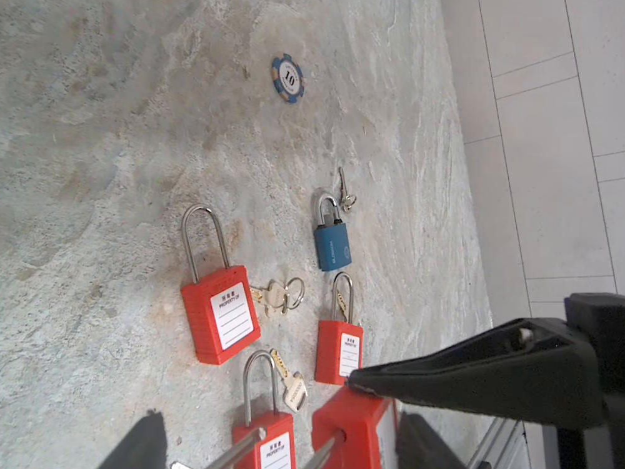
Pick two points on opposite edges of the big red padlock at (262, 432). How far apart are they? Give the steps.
Real span ≈ 4.1 cm
Opposite edges: (232, 434), (293, 430)
Span in the image = sqrt((293 - 232)^2 + (434 - 430)^2) = 61 px
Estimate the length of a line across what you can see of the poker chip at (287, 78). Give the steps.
Real span ≈ 4.0 cm
Opposite edges: (282, 54), (293, 102)
Span in the image = sqrt((293 - 282)^2 + (102 - 54)^2) = 49 px
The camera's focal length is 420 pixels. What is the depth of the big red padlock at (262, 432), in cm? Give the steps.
Distance = focal length * real span / span in the image = 420 * 4.1 / 61 = 28.2 cm
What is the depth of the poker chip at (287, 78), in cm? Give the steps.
Distance = focal length * real span / span in the image = 420 * 4.0 / 49 = 34.3 cm
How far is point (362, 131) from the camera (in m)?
0.453
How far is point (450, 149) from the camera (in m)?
0.657
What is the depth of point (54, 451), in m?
0.191
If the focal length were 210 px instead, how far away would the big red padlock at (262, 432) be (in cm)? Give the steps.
Distance = focal length * real span / span in the image = 210 * 4.1 / 61 = 14.1 cm
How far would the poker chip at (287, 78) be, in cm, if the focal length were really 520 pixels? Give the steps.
Distance = focal length * real span / span in the image = 520 * 4.0 / 49 = 42.4 cm
